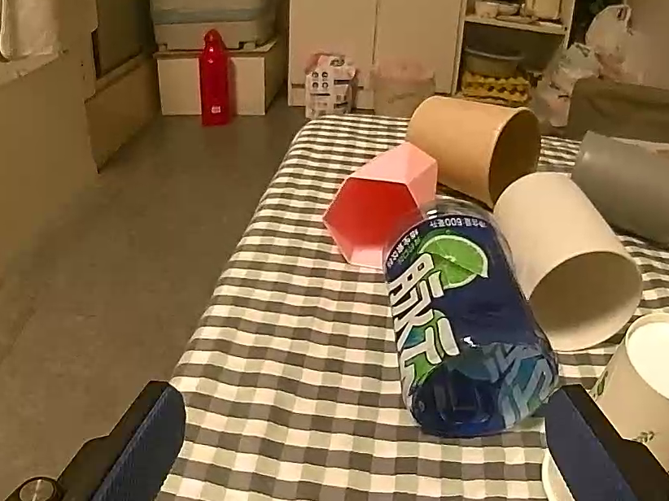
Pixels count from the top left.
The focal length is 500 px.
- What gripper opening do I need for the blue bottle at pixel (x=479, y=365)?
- Edge to edge, the blue bottle at pixel (x=479, y=365) spans 5.9 centimetres.
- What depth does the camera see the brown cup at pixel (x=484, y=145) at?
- Along the camera's viewing axis, the brown cup at pixel (x=484, y=145) is 35.7 centimetres out.
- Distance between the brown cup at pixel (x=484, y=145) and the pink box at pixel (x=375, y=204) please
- The 3D distance between the brown cup at pixel (x=484, y=145) and the pink box at pixel (x=375, y=204) comes to 11.0 centimetres.
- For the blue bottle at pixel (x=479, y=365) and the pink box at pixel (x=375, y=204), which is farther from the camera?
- Of the pair the blue bottle at pixel (x=479, y=365) and the pink box at pixel (x=375, y=204), the one farther out is the pink box.
